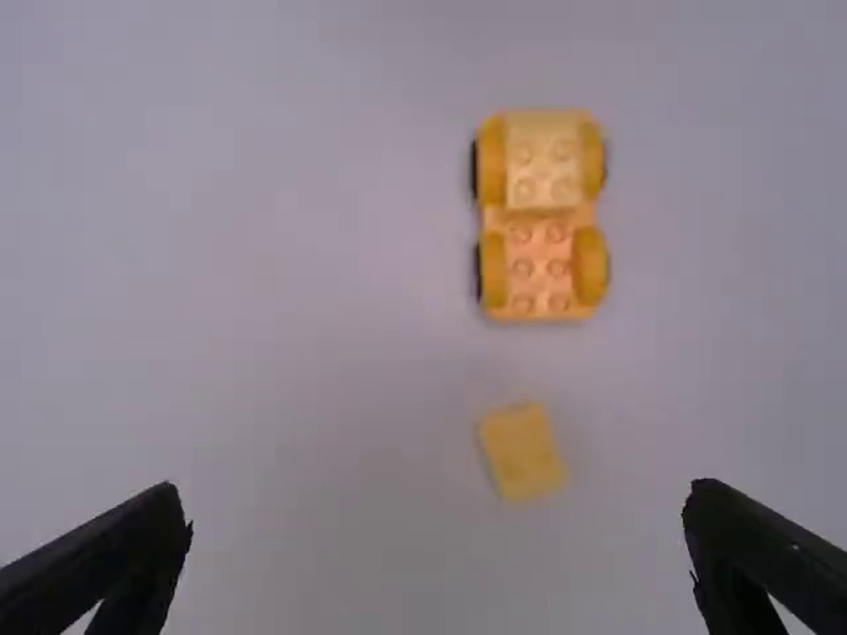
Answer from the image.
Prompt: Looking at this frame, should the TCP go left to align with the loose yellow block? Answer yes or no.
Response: No

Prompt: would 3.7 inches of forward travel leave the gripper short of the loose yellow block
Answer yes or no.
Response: Yes

